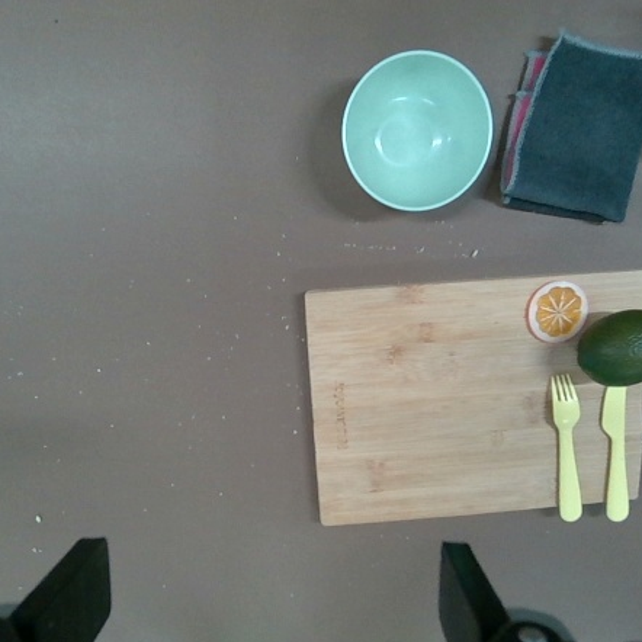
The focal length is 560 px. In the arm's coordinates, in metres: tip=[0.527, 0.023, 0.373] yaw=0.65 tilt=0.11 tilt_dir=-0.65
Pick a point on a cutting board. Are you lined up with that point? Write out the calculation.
Cutting board: at (430, 398)
Where the gripper would land: (289, 327)
Error right in the image ≈ 0.131 m
Error up in the image ≈ -0.068 m
Image right, in the arm's axes = (cos(yaw), sin(yaw)) = (cos(0.65), sin(0.65)) = (0.796, 0.605)
Image up, in the arm's axes = (-sin(yaw), cos(yaw)) = (-0.605, 0.796)
Move = error right * image right + error up * image up = 0.131 * (0.796, 0.605) + (-0.068) * (-0.605, 0.796) = (0.145, 0.025) m
New position = tip + move = (0.527, 0.023) + (0.145, 0.025) = (0.672, 0.048) m
Length of the move = sqrt(0.145^2 + 0.025^2) = 0.147 m
Lined up (within 0.02 m)? 0.147 >= 0.02, so no
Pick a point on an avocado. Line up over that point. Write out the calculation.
Avocado: at (629, 344)
Where the gripper would land: (289, 327)
Error right in the image ≈ 0.285 m
Error up in the image ≈ -0.007 m
Image right, in the arm's axes = (cos(yaw), sin(yaw)) = (cos(0.65), sin(0.65)) = (0.796, 0.605)
Image up, in the arm's axes = (-sin(yaw), cos(yaw)) = (-0.605, 0.796)
Move = error right * image right + error up * image up = 0.285 * (0.796, 0.605) + (-0.007) * (-0.605, 0.796) = (0.231, 0.167) m
New position = tip + move = (0.527, 0.023) + (0.231, 0.167) = (0.758, 0.190) m
Length of the move = sqrt(0.231^2 + 0.167^2) = 0.285 m
Lined up to begin with (within 0.02 m)? 0.285 >= 0.02, so no
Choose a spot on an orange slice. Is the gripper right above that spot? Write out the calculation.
Orange slice: at (558, 310)
Where the gripper would land: (289, 327)
Error right in the image ≈ 0.247 m
Error up in the image ≈ 0.016 m
Image right, in the arm's axes = (cos(yaw), sin(yaw)) = (cos(0.65), sin(0.65)) = (0.796, 0.605)
Image up, in the arm's axes = (-sin(yaw), cos(yaw)) = (-0.605, 0.796)
Move = error right * image right + error up * image up = 0.247 * (0.796, 0.605) + 0.016 * (-0.605, 0.796) = (0.187, 0.162) m
New position = tip + move = (0.527, 0.023) + (0.187, 0.162) = (0.714, 0.185) m
Length of the move = sqrt(0.187^2 + 0.162^2) = 0.247 m
Lined up (within 0.02 m)? 0.247 >= 0.02, so no
